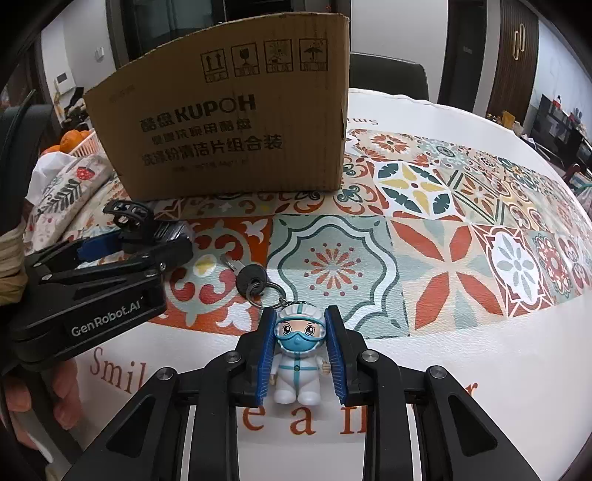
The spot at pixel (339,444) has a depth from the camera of 9cm.
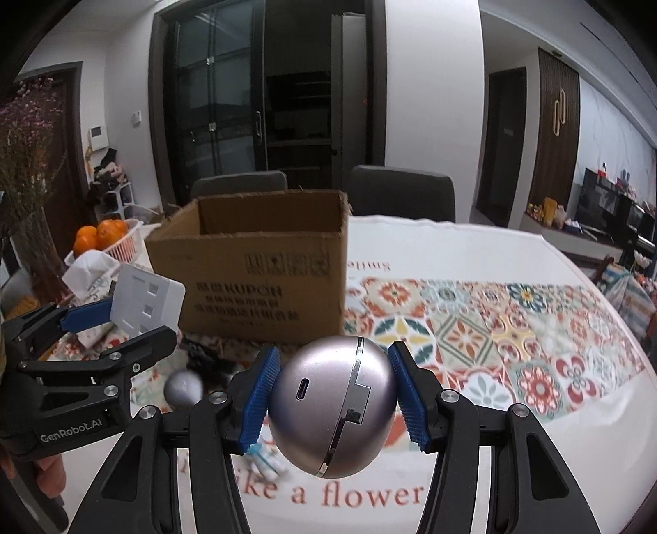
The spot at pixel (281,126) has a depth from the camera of 286cm.
